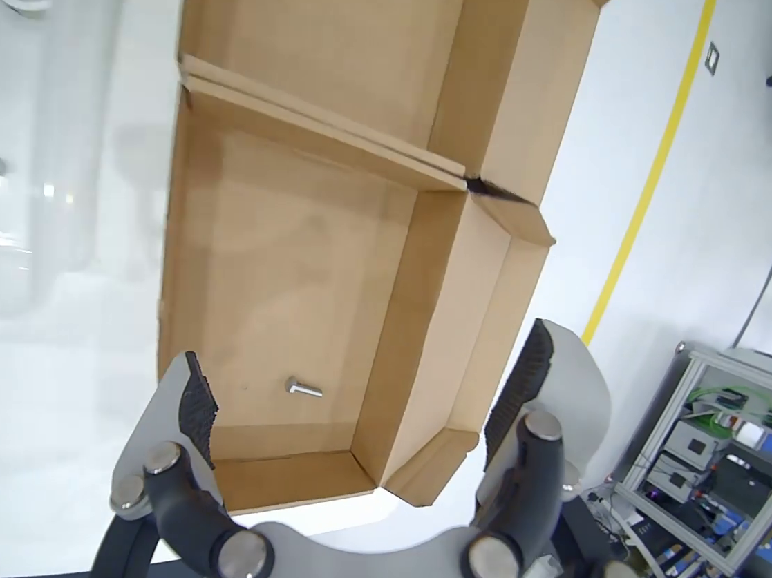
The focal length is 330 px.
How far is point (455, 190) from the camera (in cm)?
27.9
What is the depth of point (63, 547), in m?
0.312
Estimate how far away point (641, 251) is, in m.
1.642
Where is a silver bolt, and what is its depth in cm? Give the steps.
Location: (292, 384)
Edges: (285, 382), (318, 397)
Span in the image = sqrt((318 - 285)^2 + (397 - 382)^2) = 36 px
Real span: about 3.9 cm
Distance from the camera = focal length * real span / span in the image = 330 * 3.9 / 36 = 35.8 cm
